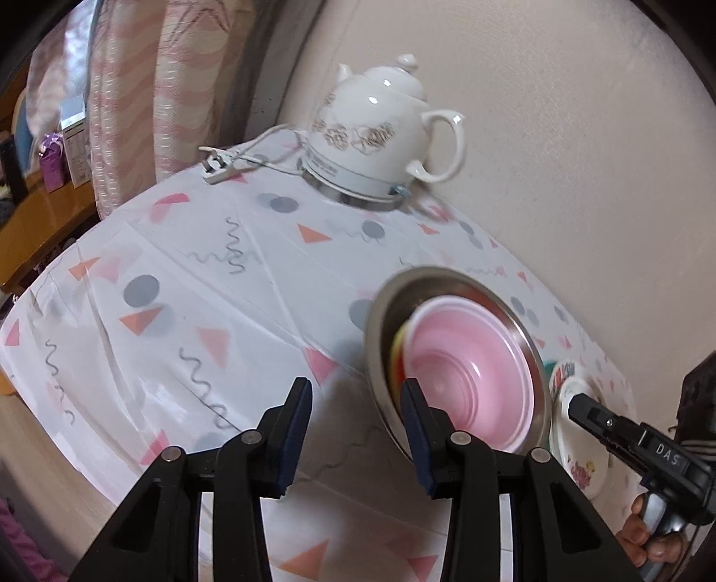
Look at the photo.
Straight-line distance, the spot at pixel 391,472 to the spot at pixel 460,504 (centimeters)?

~12.6 centimeters

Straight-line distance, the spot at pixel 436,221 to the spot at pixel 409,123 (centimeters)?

~15.8 centimeters

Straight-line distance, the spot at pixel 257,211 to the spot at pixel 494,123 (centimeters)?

~36.2 centimeters

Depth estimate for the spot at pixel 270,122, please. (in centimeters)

About 39.9 centimeters from the camera.

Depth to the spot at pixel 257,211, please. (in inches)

Looks like 9.8 inches.

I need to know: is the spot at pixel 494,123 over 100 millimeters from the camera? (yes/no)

yes

